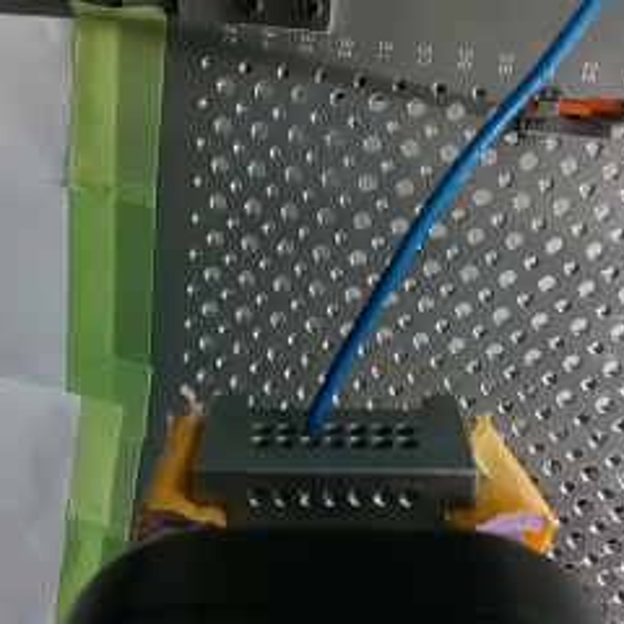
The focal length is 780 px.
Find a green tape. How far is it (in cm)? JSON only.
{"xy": [118, 32], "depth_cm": 41.1}
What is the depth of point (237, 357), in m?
0.444
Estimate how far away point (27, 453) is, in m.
0.483
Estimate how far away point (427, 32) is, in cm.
38.8
